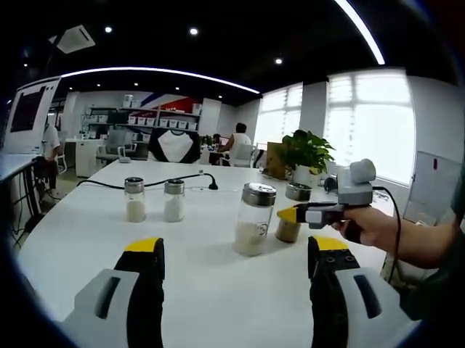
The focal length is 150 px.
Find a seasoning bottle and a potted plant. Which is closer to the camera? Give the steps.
Seasoning bottle: at (259, 196), depth ≈ 21.8 cm
Potted plant: at (304, 154), depth ≈ 90.5 cm
Compare the depths: 21.8 < 90.5
Closer: seasoning bottle
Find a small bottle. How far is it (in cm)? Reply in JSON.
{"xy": [173, 214], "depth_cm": 29.7}
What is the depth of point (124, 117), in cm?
270.0
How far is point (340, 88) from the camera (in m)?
1.987
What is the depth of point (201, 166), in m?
1.073
